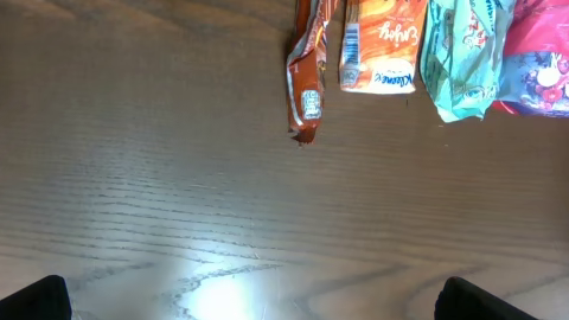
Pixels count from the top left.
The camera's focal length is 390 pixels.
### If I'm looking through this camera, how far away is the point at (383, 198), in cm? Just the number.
33.6

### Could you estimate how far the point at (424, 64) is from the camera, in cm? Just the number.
30.7

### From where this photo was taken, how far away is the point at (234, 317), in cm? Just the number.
33.0

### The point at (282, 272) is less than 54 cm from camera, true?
Yes.

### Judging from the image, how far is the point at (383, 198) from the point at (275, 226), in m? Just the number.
0.096

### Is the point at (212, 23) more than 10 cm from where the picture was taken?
Yes.

